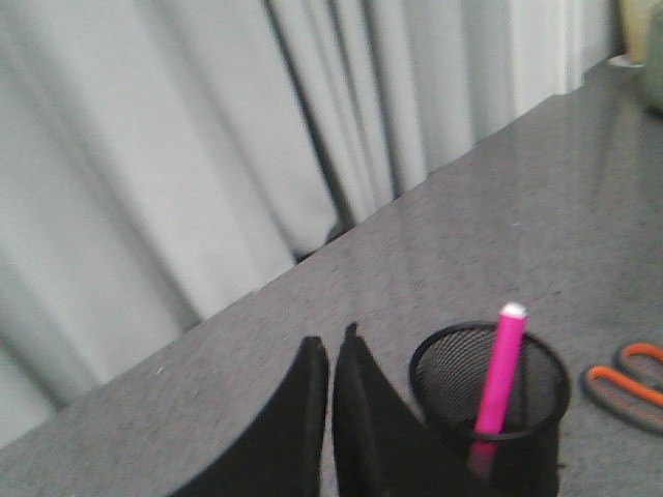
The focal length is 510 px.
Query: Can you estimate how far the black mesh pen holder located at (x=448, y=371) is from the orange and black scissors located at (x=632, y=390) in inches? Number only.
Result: 5.9
